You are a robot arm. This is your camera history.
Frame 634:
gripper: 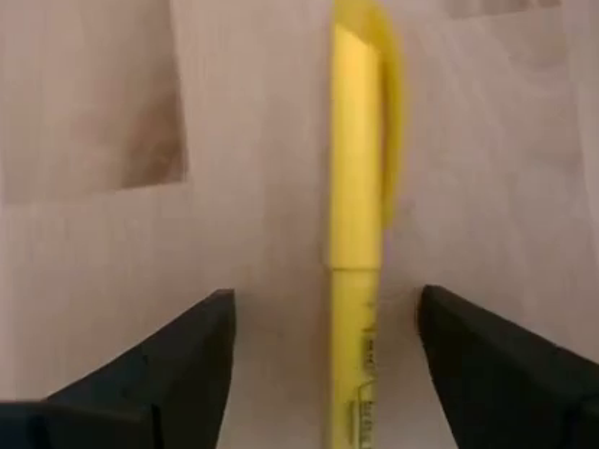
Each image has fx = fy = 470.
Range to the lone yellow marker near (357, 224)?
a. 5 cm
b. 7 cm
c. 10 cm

c

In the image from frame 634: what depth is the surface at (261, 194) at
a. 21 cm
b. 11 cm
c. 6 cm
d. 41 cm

b

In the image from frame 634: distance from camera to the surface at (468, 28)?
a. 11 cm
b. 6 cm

a

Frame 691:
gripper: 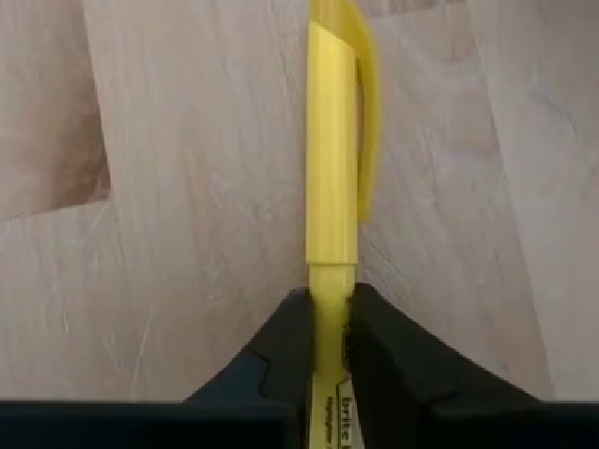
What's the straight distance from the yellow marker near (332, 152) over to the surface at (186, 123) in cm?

3 cm

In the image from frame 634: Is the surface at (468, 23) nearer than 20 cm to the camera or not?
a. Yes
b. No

a

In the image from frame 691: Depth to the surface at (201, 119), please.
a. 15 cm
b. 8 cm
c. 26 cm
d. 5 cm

b

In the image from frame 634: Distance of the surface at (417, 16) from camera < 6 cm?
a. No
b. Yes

a

